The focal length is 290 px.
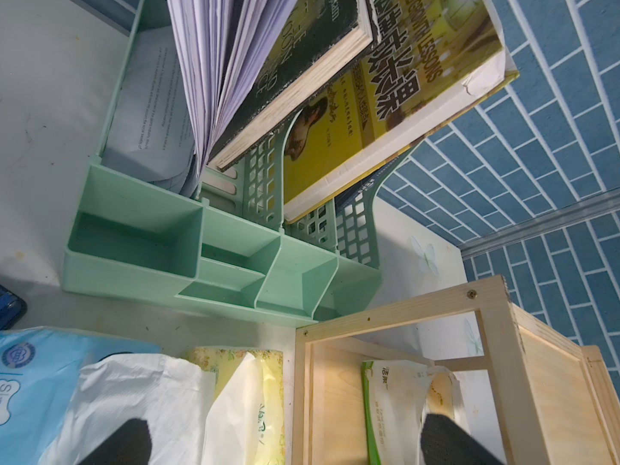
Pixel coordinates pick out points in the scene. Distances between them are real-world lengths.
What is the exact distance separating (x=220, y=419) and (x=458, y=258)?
79.2 cm

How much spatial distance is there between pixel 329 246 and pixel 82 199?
9.58 inches

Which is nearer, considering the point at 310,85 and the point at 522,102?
the point at 310,85

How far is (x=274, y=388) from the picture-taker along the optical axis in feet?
0.859

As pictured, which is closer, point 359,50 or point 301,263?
point 359,50

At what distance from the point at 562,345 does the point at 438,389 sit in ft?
0.507

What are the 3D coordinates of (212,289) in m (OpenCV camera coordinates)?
(-0.104, 0.058, 0.291)

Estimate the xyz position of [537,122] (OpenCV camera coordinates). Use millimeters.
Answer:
(381, -171, 541)

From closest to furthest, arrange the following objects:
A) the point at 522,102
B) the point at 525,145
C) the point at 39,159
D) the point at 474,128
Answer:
the point at 39,159, the point at 522,102, the point at 474,128, the point at 525,145

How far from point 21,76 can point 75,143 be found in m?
0.071

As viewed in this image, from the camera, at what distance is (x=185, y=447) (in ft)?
0.573

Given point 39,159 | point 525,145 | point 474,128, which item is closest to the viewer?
point 39,159

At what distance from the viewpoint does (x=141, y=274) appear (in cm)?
19.4

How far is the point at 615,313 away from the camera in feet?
2.121

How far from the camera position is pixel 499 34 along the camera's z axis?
23.3 cm

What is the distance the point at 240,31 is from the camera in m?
0.168

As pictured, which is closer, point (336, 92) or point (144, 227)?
point (144, 227)

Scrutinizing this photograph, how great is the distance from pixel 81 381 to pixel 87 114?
0.827 ft

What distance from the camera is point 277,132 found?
0.350 meters

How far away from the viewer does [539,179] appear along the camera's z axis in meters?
0.672

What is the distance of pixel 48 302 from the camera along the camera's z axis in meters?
0.211

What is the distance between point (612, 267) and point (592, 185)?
16.9 centimetres

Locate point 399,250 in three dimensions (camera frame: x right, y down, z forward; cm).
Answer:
(18.6, 4.0, 63.0)
